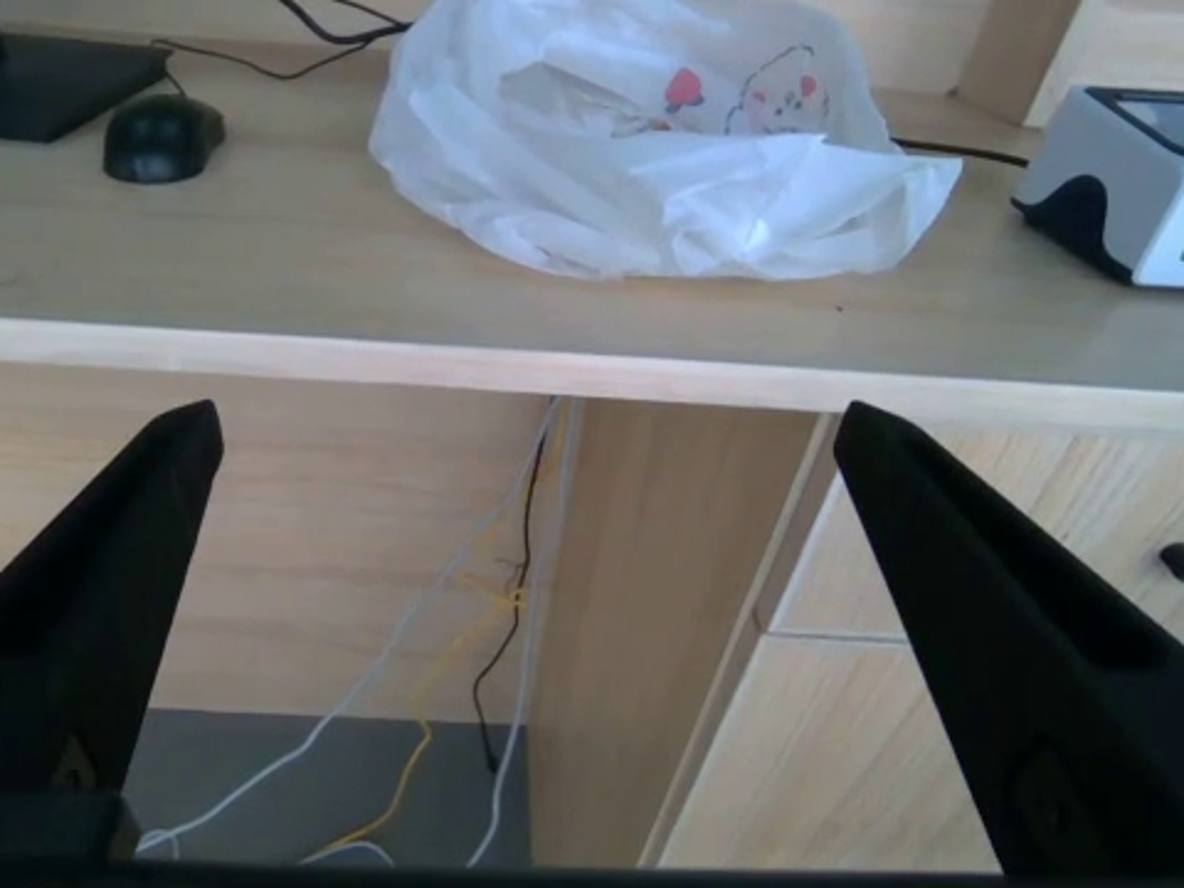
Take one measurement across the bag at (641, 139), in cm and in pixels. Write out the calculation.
Real size: about 23.8 cm
Edges: (371, 139), (889, 139)
Size in pixels = 889 - 371 = 518 px
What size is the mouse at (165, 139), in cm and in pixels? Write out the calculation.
Real size: about 5.6 cm
Edges: (107, 139), (223, 139)
Size in pixels = 223 - 107 = 116 px
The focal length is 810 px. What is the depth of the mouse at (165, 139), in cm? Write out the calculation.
Distance from the camera = focal length * real size / size in pixels = 810 * 5.6 / 116 = 39.1 cm
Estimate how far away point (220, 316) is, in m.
0.293
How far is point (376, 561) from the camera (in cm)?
94.1
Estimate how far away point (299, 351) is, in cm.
28.6
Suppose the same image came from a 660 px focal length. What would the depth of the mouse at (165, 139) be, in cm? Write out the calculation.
Distance from the camera = focal length * real size / size in pixels = 660 * 5.6 / 116 = 31.9 cm
